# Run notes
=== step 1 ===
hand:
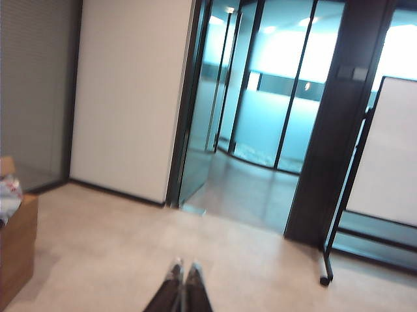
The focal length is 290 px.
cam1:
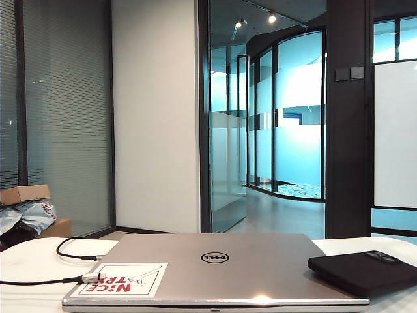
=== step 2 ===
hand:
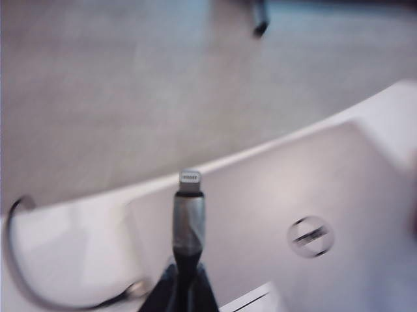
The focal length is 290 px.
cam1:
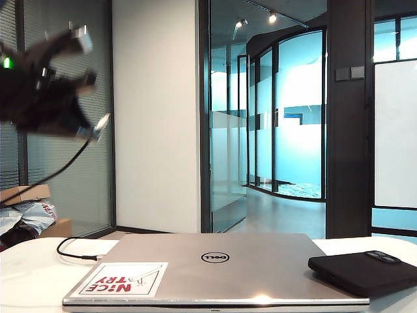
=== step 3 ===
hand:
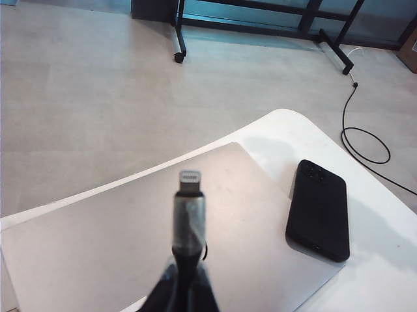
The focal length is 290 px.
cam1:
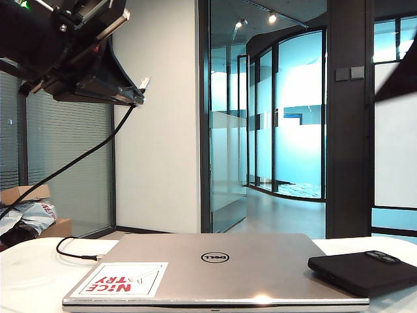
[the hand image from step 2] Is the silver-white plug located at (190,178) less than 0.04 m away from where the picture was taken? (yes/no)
No.
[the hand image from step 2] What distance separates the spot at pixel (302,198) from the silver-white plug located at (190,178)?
About 0.27 m.
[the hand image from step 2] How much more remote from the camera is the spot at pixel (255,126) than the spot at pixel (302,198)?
About 1.02 m.
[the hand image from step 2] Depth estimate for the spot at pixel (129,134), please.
About 1.27 m.
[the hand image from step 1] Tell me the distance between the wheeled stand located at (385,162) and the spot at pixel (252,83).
About 2.42 m.
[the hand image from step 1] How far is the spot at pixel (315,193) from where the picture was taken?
About 2.32 m.
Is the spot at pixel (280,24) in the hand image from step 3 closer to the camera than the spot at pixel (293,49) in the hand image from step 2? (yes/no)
No.
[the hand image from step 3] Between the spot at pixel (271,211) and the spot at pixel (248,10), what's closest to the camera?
The spot at pixel (271,211).
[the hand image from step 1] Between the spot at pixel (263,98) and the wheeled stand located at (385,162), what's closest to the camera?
The wheeled stand located at (385,162).
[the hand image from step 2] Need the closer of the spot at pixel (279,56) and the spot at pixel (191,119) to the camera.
The spot at pixel (191,119).
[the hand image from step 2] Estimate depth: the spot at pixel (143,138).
About 1.26 m.
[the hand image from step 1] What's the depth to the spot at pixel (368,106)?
About 2.06 m.
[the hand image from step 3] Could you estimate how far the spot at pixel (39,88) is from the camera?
About 1.44 m.
